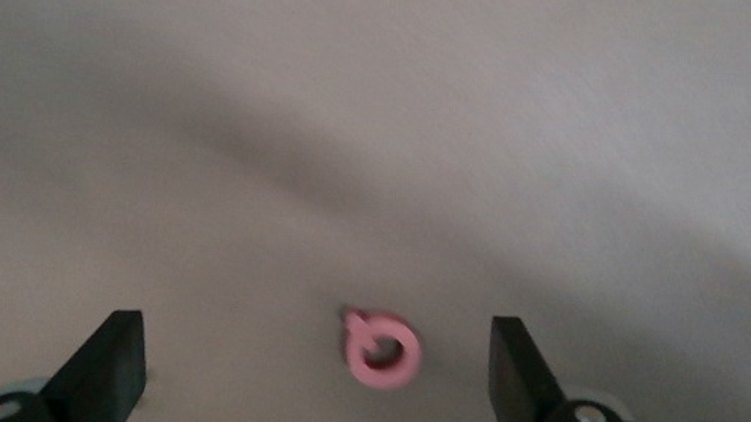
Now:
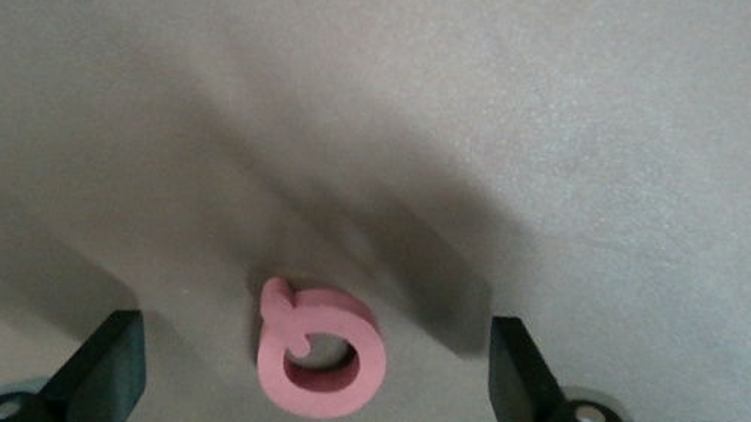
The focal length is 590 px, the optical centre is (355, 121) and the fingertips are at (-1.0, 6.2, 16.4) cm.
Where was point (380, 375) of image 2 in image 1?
[418, 353]
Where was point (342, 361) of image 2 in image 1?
[396, 351]
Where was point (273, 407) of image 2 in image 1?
[363, 386]
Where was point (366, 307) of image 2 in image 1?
[403, 316]
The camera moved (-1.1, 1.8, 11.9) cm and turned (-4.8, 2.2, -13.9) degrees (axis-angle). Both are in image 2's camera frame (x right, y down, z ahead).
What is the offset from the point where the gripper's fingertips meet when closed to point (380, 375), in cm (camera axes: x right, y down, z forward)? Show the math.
Same point in image 1: (418, 353)
Lens distortion: small
With the camera's turn undone = (418, 353) rotated by (4.8, -2.2, 13.9) degrees = (344, 303)
Shift in y = 303 − 375 = -72 px
Pixels from centre = 303 − 121 = 182 px
Depth = (focal length × move down − pixels from centre × move ahead) / shift = (590 × 1.8 − 182 × 11.9) / (-72) = (1062 − 2165.8) / (-72) = -1103.8 / (-72) = 15.3 cm
Right of the camera = (x − centre x) × depth / focal length = (380 − 355) × 15.3 / 590 = 0.6 cm
Down from the camera = (y − centre y) × depth / focal length = (375 − 121) × 15.3 / 590 = 6.6 cm
From the fingertips = (right, down, depth) − fingertips = (0.6, 6.6, 15.3) − (-1.0, 6.2, 16.4) = (1.6, 0.4, -1.1) cm
Between the fingers? yes
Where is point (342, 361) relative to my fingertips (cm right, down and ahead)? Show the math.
Same point in image 1: (396, 351)
Lens distortion: small
With the camera's turn undone = (396, 351) rotated by (4.8, -2.2, 13.9) degrees = (324, 296)
Shift in y = 296 − 361 = -65 px
Pixels from centre = 296 − 121 = 175 px
Depth = (focal length × move down − pixels from centre × move ahead) / shift = (590 × 1.8 − 175 × 11.9) / (-65) = (1062 − 2082.5) / (-65) = -1020.5 / (-65) = 15.7 cm
Right of the camera = (x − centre x) × depth / focal length = (342 − 355) × 15.7 / 590 = -0.3 cm
Down from the camera = (y − centre y) × depth / focal length = (361 − 121) × 15.7 / 590 = 6.4 cm
From the fingertips = (right, down, depth) − fingertips = (-0.3, 6.4, 15.7) − (-1.0, 6.2, 16.4) = (0.7, 0.2, -0.7) cm
Between the fingers? yes
